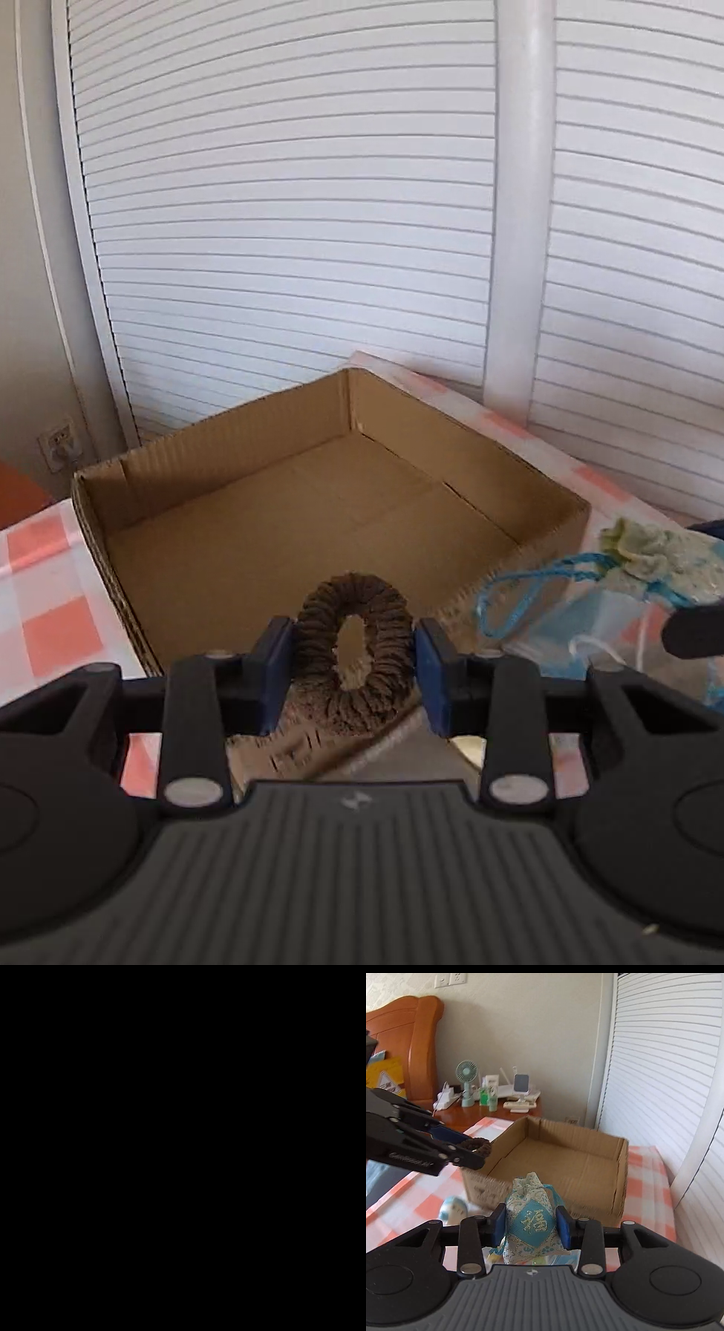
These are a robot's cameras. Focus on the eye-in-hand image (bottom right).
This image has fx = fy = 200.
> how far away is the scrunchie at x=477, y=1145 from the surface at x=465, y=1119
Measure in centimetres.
approximately 60.2 centimetres
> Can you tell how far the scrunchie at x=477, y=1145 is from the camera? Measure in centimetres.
approximately 23.2 centimetres
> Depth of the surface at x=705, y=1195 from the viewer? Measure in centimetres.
approximately 30.8 centimetres
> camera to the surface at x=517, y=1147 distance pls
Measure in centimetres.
approximately 49.1 centimetres
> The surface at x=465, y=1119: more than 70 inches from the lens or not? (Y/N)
N
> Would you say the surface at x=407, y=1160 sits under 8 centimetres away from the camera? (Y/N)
N
